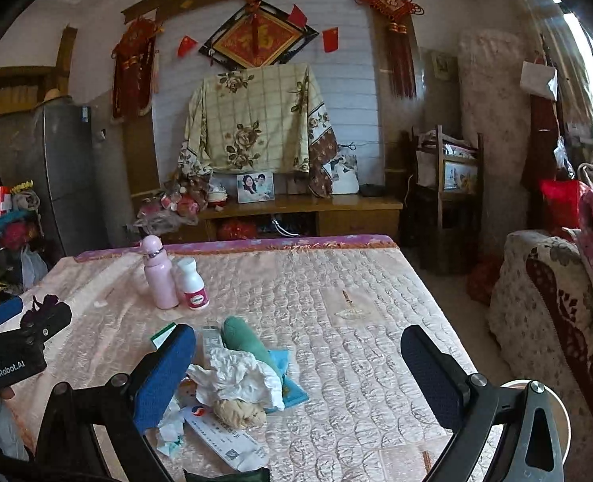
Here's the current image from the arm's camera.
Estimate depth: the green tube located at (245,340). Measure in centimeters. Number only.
30.8
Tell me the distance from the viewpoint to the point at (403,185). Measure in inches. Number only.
66.3
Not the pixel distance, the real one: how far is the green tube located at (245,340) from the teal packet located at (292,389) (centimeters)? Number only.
9.3
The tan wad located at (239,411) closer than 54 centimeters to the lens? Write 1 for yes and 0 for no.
1
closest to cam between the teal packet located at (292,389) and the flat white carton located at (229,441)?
flat white carton
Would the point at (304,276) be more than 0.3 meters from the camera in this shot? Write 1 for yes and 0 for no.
1
